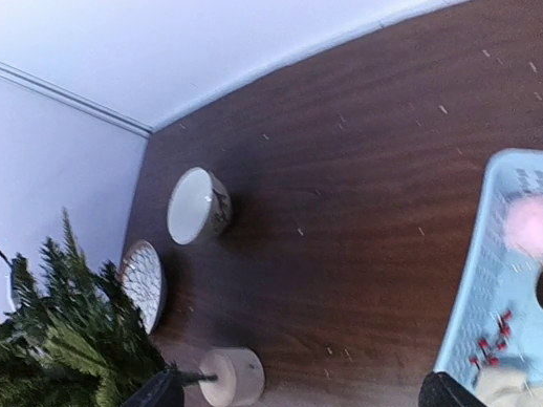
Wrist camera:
Would it be wrong to say the gripper is to the left of the pink ball in the wrist camera image?
(A) no
(B) yes
-> A
Should a hand pushing the pink ball toward the gripper rest on its left side, camera's view?
(A) yes
(B) no
-> B
